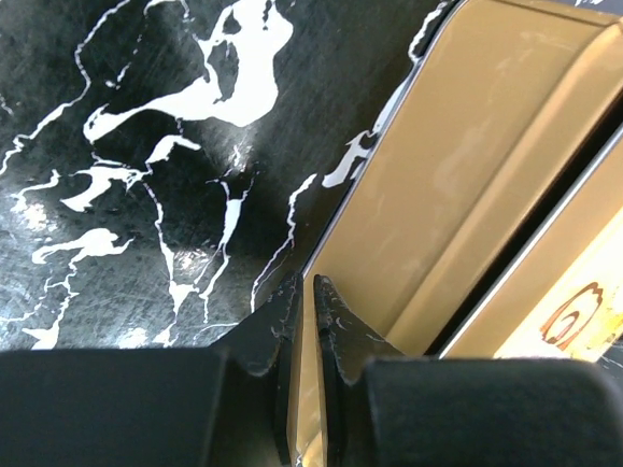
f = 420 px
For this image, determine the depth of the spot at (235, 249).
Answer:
The spot at (235, 249) sits about 5.5 inches away.
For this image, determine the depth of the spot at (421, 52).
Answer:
The spot at (421, 52) sits about 5.2 inches away.
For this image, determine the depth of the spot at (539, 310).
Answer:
The spot at (539, 310) sits about 4.1 inches away.
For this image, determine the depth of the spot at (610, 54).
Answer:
The spot at (610, 54) sits about 3.7 inches away.
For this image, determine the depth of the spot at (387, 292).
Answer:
The spot at (387, 292) sits about 5.2 inches away.
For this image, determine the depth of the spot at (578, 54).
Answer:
The spot at (578, 54) sits about 3.8 inches away.
